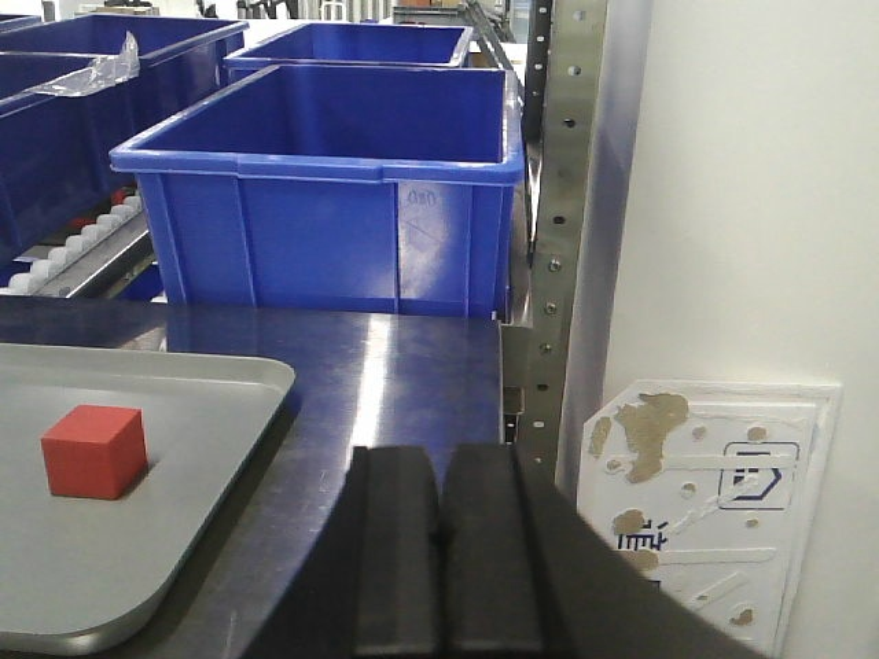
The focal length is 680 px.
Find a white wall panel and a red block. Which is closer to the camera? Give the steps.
White wall panel: pixel (756, 206), depth ≈ 76.9 cm
Red block: pixel (95, 451), depth ≈ 33.7 cm
Comparison: 33.7 < 76.9
Answer: red block
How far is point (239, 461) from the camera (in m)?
0.360
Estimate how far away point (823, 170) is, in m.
0.749
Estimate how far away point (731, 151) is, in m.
0.751
